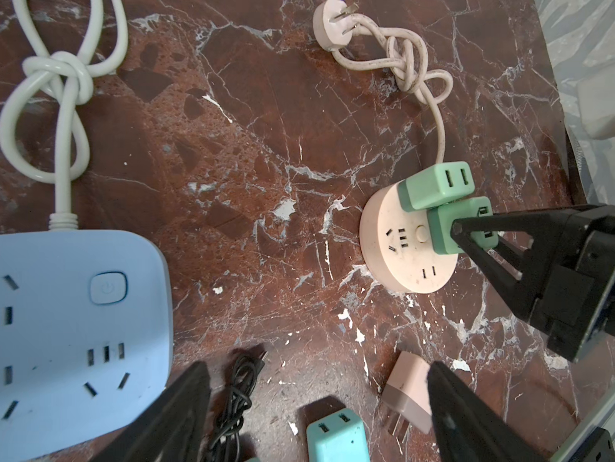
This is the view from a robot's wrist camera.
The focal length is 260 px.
Looking through the camera, the teal charger at (335, 435) is about 18.4 cm away.
The horizontal offset in the image from the tool tip to the teal charger at (335, 435) is 1.2 cm right.
In the gripper's camera frame, the direction toward the teal charger at (335, 435) is down.
